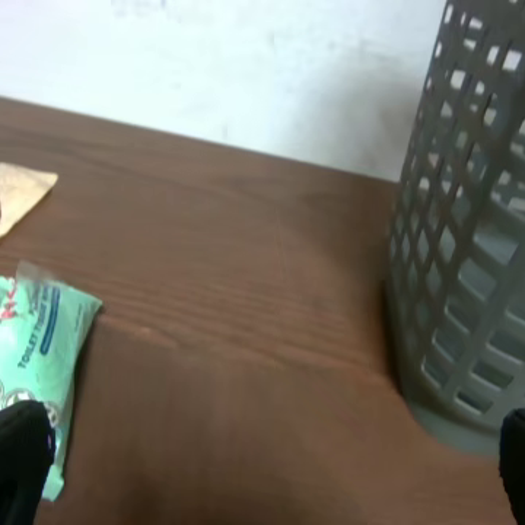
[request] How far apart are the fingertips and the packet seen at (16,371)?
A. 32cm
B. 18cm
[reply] B
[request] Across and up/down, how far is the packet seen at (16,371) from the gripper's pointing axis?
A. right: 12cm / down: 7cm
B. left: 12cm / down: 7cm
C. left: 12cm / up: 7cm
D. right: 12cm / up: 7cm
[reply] B
